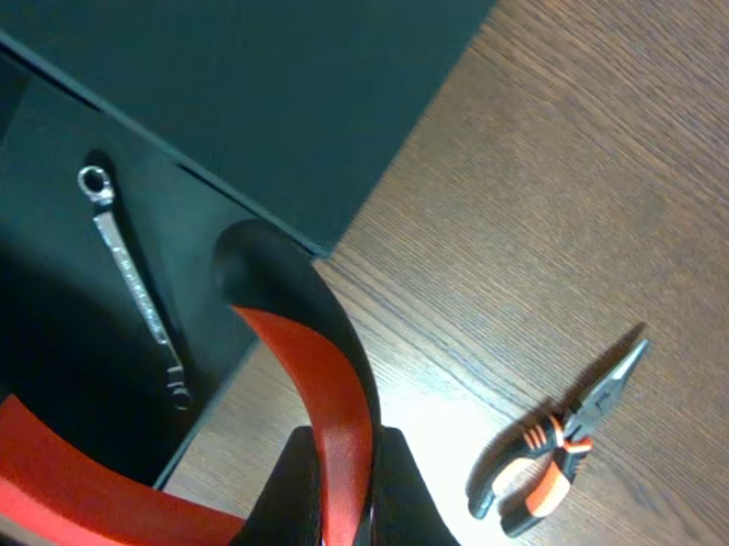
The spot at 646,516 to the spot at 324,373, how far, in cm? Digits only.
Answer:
38.5
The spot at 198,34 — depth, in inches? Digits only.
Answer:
8.7
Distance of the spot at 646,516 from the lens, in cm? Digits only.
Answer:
36.2
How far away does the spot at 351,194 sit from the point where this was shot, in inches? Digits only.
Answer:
9.0
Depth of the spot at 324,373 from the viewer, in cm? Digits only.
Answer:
8.3
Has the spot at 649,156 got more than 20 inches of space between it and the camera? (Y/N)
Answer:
N
